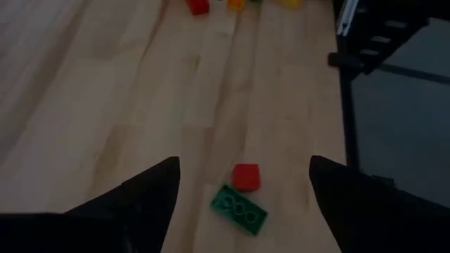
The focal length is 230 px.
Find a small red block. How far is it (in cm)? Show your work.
Pixel: (246, 178)
Edge pixels: (231, 178), (260, 178)
Size in the image = 260 − 231 = 29 px
Real size ≈ 3.5 cm
Distance = focal length × real size / size in the image = 230 × 3.5 / 29 = 27.8 cm
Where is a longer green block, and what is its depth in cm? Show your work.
Pixel: (238, 209)
Edge pixels: (216, 194), (262, 226)
Size in the image = √((262 − 216)² + (226 − 194)²) = 56 px
Real size ≈ 6.4 cm
Distance = focal length × real size / size in the image = 230 × 6.4 / 56 = 26.3 cm
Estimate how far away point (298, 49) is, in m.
0.41
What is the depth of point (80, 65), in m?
0.35
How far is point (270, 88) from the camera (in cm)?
37.1
